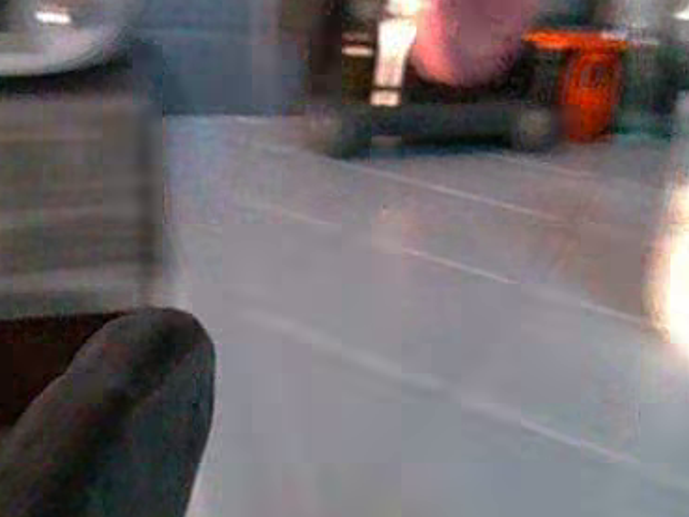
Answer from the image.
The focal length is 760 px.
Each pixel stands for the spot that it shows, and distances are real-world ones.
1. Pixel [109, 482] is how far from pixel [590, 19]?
29.9in
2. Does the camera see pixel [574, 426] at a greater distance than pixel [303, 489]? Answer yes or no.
yes
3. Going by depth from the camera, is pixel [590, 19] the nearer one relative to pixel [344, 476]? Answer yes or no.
no
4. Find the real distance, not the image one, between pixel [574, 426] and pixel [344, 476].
3.3in
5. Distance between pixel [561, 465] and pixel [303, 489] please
3.2in
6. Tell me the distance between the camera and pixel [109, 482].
2.7in
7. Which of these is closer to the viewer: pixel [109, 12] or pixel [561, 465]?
pixel [561, 465]
